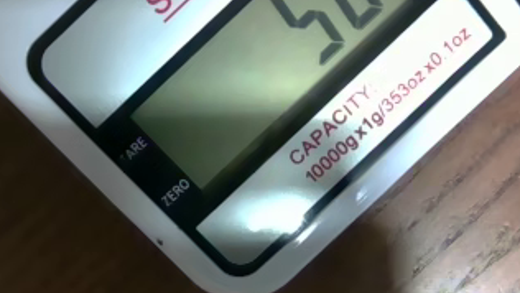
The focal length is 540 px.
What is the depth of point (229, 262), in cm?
9.9
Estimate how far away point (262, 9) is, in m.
0.09
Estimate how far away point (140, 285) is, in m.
0.12
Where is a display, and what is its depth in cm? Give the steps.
Location: (267, 63)
Opposite edges: (236, 13), (313, 94)
Size in pixels = sqrt((313 - 236)**2 + (94 - 13)**2) = 112 px
Physical size ~ 2.0 cm
Distance from the camera = focal length * physical size / size in pixels = 540 * 2.0 / 112 = 9.6 cm
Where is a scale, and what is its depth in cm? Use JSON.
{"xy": [246, 37], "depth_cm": 9.4}
